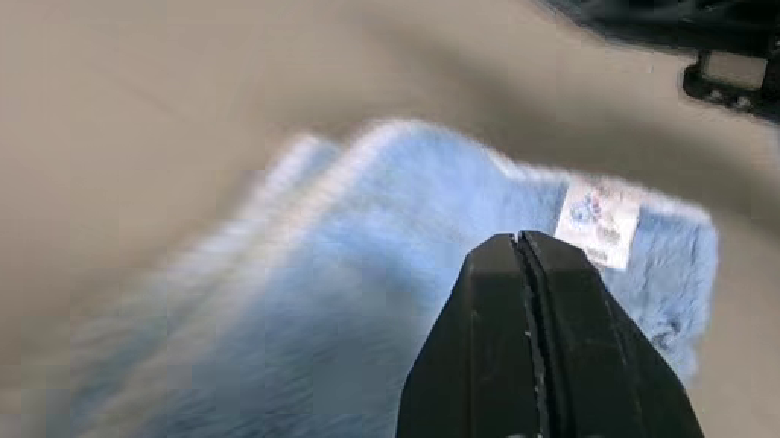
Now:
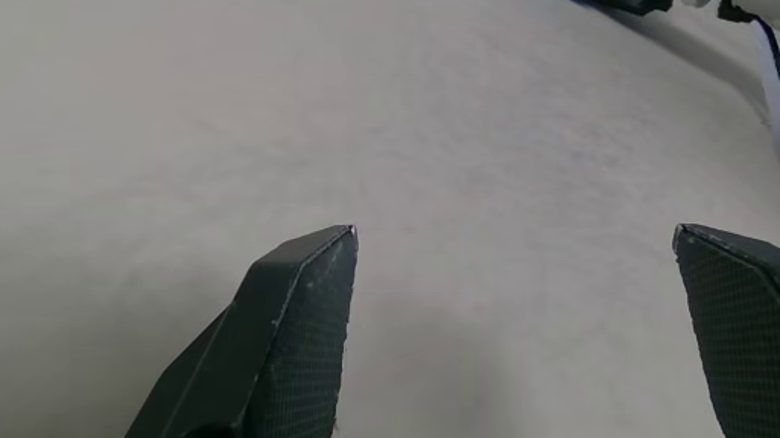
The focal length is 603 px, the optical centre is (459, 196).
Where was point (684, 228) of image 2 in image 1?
on the gripper
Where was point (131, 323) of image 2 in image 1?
out of view
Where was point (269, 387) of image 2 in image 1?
on the gripper
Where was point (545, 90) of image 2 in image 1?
hidden
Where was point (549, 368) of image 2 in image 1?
out of view
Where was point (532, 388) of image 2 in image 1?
out of view
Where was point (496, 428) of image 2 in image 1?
out of view
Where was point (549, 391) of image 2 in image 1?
out of view
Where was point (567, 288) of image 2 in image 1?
out of view
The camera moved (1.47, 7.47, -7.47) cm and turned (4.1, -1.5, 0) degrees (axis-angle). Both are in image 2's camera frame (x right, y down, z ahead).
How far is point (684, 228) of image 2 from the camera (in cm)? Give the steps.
Match in image 1: it moves with the camera, so can't triangulate
Depth ~ 10.1 cm
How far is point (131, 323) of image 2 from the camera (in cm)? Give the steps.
Match in image 1: out of view, so can't triangulate
Depth ~ 14.2 cm
